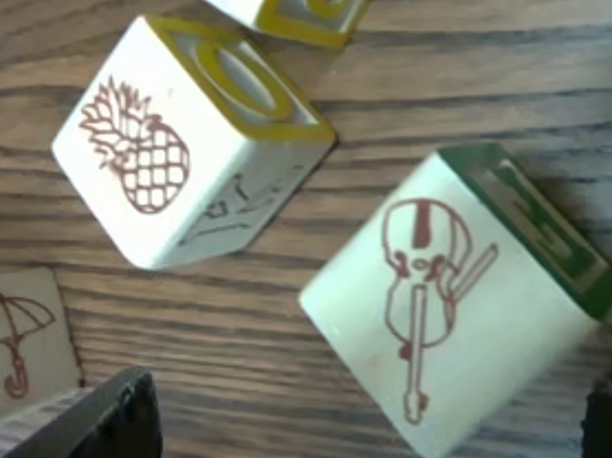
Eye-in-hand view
Operator: Hey, how wide's the violin block at (470, 285), in meters? Leave out the unit.
Robot: 0.038
Operator: Roughly how far is the violin block at (470, 285) from the pineapple block at (190, 146) in the actual scene, in meters? Leave out the unit.
Robot: 0.047
Operator: How far away does the pineapple block at (190, 146) sit from the point where this was shot, in meters? Leave out the unit.
Robot: 0.109
